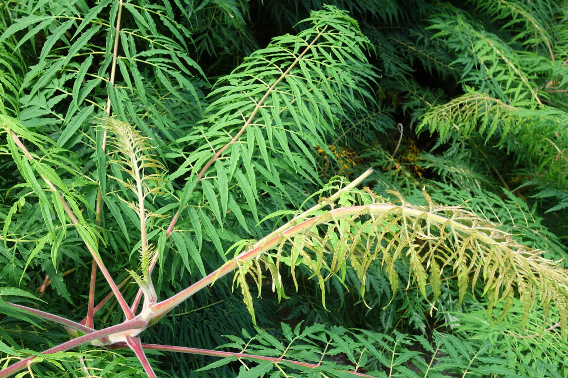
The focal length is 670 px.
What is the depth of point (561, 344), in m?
1.195
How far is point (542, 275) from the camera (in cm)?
68.5
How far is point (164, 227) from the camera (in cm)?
97.0
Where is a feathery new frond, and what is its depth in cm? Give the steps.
Pixel: (134, 163)
Edge pixels: (114, 119), (155, 215)
Size in the image = √((155 − 114)² + (215 − 119)²) = 104 px
Physical size ≈ 13.9 cm
Depth = focal length × physical size / size in the image = 670 × 13.9 / 104 = 89.5 cm
